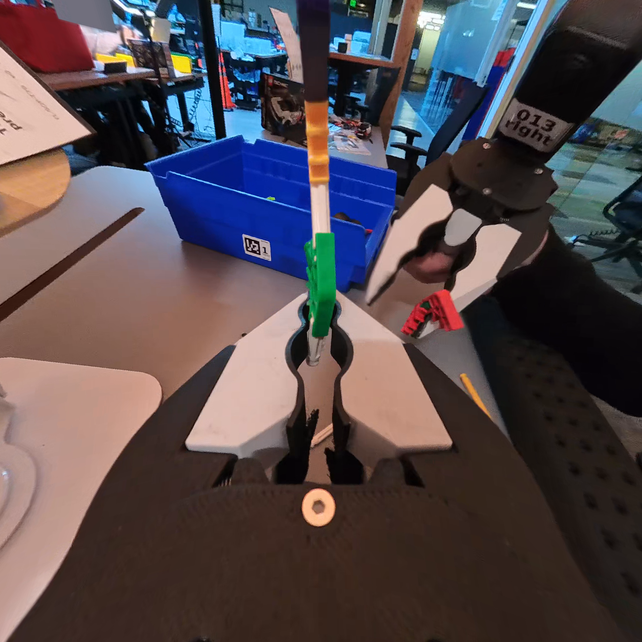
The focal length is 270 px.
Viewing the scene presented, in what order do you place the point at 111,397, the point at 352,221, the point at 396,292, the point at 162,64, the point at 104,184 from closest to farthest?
the point at 111,397 → the point at 396,292 → the point at 352,221 → the point at 104,184 → the point at 162,64

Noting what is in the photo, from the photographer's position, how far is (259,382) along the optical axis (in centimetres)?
8.0

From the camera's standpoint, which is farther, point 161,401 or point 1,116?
point 161,401

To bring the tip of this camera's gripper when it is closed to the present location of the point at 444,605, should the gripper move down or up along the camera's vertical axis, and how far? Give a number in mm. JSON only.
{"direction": "down", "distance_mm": 56}

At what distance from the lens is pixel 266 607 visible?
0.127 feet

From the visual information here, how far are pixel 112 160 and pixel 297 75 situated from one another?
75.46 inches

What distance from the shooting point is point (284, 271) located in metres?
0.372

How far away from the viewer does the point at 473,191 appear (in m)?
0.193

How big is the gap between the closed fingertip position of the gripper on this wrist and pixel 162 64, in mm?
3295

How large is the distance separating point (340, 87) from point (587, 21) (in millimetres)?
2754

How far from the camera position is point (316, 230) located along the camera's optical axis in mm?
90

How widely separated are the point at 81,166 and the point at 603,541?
12.055 ft

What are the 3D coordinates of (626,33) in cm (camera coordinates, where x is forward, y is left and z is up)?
(11.8, -13.4, 12.6)

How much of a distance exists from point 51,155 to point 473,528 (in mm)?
247

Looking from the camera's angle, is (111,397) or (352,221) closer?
(111,397)

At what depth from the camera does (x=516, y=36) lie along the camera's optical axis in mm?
3421

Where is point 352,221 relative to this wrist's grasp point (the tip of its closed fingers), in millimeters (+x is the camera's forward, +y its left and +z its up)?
(275, -50, 143)

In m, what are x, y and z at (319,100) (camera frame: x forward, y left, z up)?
(0.072, 0.000, 0.059)

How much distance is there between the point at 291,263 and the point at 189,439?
12.20 inches

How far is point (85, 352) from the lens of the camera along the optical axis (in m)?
0.255

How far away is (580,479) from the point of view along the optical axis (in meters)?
0.208

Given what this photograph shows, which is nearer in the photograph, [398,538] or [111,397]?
[398,538]

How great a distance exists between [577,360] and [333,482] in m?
0.311

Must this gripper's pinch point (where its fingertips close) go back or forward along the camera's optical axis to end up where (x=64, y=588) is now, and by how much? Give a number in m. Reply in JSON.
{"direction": "back", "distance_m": 0.108}

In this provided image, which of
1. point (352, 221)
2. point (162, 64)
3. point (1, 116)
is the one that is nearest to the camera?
point (1, 116)

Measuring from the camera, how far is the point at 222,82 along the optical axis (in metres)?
4.591

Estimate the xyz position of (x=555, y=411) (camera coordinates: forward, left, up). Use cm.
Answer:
(24.8, -21.6, -8.3)
